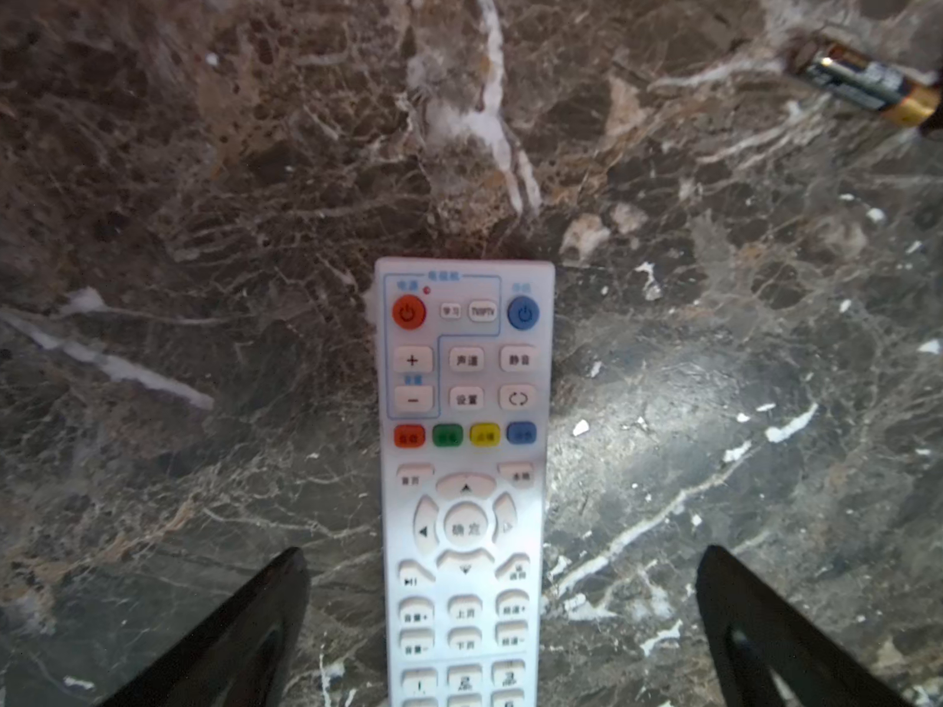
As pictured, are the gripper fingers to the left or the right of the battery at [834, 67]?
left

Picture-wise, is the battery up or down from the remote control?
up

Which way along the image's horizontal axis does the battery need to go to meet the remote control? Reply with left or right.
left

